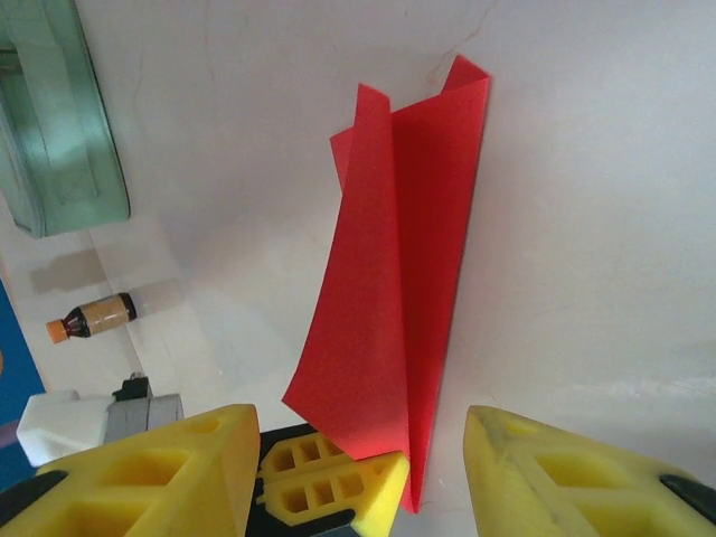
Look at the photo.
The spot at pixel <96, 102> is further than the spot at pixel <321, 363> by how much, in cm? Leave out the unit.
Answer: 26.2
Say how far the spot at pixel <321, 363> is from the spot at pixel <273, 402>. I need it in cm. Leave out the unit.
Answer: 19.7
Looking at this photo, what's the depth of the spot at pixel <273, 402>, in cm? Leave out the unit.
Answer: 34.0
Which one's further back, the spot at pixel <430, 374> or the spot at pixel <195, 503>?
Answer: spot at pixel <430, 374>
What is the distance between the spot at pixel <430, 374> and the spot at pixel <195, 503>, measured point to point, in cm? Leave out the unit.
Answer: 13.8
